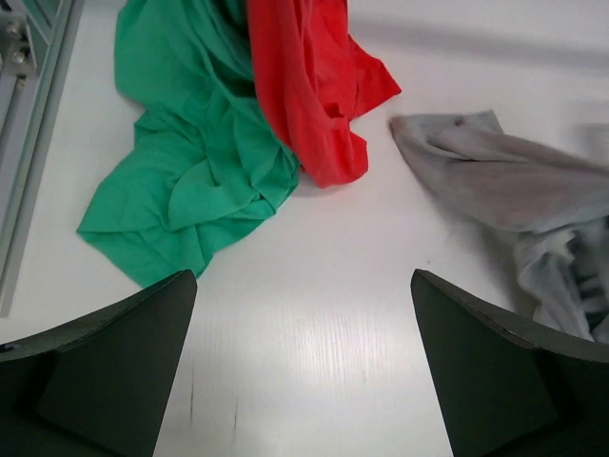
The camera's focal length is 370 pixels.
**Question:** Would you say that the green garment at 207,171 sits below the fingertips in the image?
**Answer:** No.

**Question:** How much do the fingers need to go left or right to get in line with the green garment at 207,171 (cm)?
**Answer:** Looks like 9.8 cm to the left.

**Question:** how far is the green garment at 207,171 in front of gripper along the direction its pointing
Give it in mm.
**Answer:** Estimated 204 mm.

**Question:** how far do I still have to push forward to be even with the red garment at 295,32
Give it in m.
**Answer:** 0.142 m in the pointing direction.

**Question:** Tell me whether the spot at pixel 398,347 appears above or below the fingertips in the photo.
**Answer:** The spot at pixel 398,347 appears below the fingertips in the photo.

